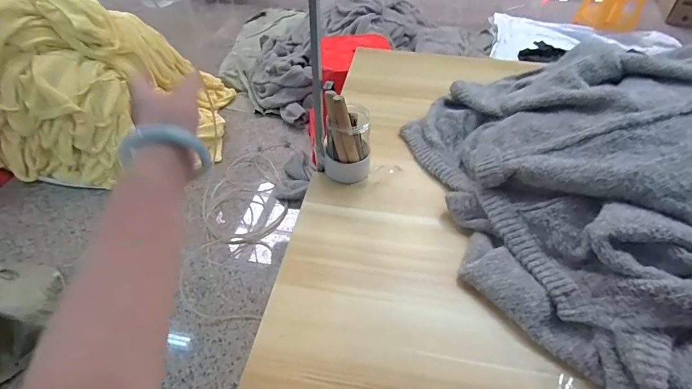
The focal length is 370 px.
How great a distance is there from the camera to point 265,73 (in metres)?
2.053

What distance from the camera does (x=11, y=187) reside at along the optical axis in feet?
5.147

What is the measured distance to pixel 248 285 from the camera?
4.275ft

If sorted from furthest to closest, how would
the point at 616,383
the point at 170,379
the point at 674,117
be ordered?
the point at 170,379 > the point at 674,117 > the point at 616,383

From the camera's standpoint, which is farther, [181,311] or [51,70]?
[51,70]

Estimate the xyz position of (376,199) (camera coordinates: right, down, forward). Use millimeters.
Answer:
(53, 8, 636)

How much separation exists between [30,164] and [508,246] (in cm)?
192.5

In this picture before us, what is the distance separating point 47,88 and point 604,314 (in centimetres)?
186.2

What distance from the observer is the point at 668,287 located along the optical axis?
382 millimetres

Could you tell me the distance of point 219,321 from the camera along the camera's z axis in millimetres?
1207

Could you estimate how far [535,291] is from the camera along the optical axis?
1.506ft

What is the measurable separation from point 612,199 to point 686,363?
7.28 inches

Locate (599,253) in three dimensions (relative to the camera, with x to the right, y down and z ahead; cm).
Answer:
(29.4, 6.9, 42.4)

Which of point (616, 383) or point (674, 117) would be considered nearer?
point (616, 383)

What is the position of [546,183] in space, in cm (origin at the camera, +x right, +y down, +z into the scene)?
(27.1, -1.4, 49.4)

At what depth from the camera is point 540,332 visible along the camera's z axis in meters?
0.445

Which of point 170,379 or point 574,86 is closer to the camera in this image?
point 574,86

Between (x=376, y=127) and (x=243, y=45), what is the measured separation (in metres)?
2.131

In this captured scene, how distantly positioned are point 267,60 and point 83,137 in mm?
1024

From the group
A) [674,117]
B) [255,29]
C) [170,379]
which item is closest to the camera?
[674,117]

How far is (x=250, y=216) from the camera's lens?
5.004ft

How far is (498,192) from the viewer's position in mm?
549

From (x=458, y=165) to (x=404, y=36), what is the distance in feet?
4.450
